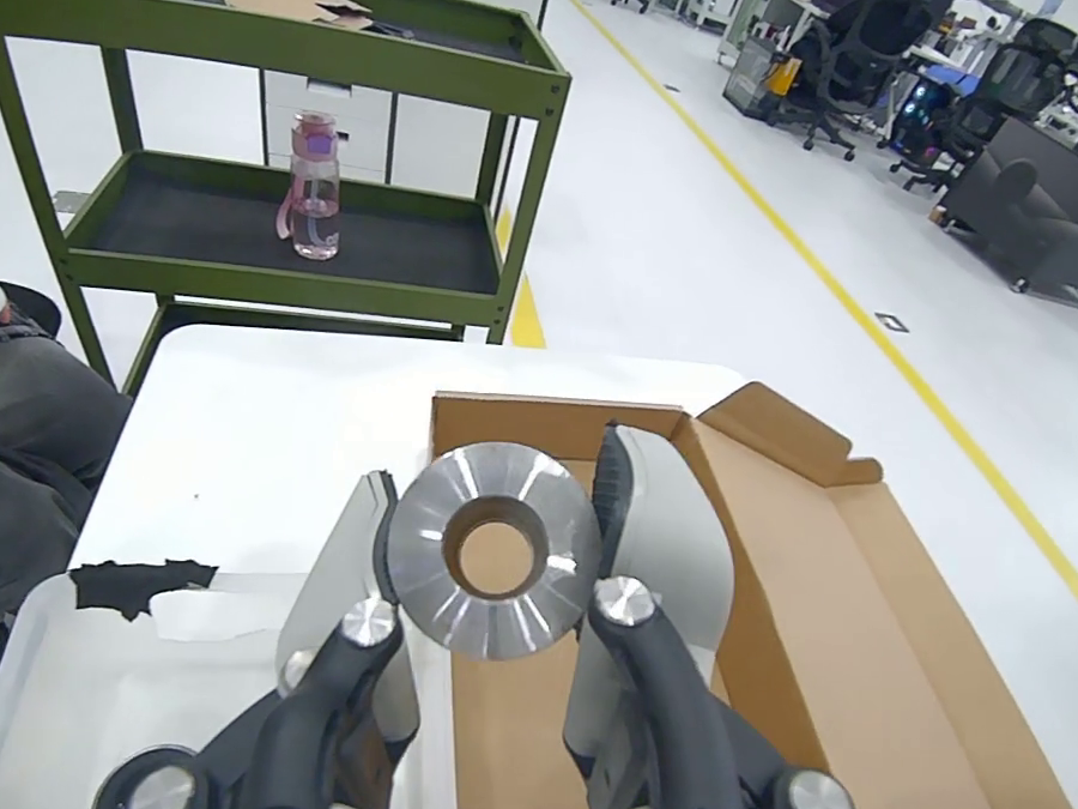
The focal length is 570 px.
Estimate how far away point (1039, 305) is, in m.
2.80
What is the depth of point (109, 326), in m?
1.32
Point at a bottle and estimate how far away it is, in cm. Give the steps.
Position in the image: (310, 215)
Edges: (308, 112), (308, 258)
Apparent span = 258 - 112 = 146 px
Physical span: about 22.0 cm
Depth = focal length * physical span / apparent span = 570 * 22.0 / 146 = 85.9 cm
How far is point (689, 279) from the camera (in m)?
2.04
